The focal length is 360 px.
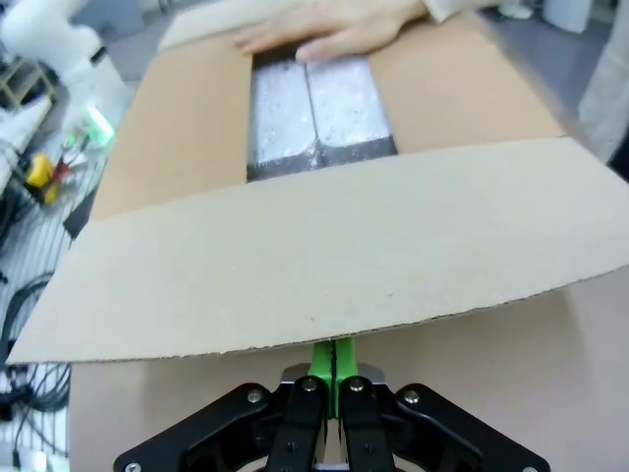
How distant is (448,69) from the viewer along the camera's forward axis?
256 mm

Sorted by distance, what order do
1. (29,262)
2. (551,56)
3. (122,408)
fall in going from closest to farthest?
1. (122,408)
2. (29,262)
3. (551,56)

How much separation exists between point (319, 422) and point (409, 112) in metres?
0.221

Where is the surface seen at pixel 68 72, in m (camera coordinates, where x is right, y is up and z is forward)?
(-0.481, 0.335, 0.515)

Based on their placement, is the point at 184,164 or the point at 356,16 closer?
the point at 184,164

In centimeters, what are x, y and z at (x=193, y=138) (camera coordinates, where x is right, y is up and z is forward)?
(-9.0, 7.8, 24.4)

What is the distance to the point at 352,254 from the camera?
5.63 inches

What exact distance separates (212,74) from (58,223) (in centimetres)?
53.0

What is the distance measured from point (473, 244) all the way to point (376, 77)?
0.205 metres

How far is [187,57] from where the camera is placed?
32.3 centimetres

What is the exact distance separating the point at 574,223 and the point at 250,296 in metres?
0.144

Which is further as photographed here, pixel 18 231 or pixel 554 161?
pixel 18 231

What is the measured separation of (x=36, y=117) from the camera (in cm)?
74.3

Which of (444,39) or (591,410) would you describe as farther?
(444,39)

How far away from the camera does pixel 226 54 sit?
0.309 metres

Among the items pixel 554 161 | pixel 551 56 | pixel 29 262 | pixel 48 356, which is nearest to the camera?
pixel 48 356

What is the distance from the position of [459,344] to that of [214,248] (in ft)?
0.625

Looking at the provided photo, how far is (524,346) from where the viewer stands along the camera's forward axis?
0.233 meters

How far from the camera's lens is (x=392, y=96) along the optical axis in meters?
0.257

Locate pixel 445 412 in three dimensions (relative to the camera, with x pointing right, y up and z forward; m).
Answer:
(0.036, -0.047, 0.087)

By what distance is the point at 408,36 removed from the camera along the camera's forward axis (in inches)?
11.88

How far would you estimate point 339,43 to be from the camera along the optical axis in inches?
11.30

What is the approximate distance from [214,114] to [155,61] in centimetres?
16.5
